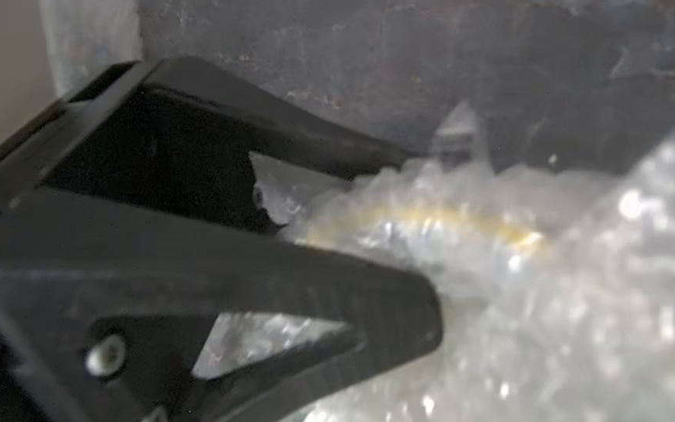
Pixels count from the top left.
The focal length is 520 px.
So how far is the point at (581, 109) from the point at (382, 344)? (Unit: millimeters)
72 mm.

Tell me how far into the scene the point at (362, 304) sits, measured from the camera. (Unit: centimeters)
9 cm.

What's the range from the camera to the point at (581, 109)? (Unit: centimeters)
13 cm.

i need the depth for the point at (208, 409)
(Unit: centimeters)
11 cm.

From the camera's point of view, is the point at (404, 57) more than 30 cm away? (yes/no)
No.

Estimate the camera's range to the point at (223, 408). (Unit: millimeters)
110 mm.

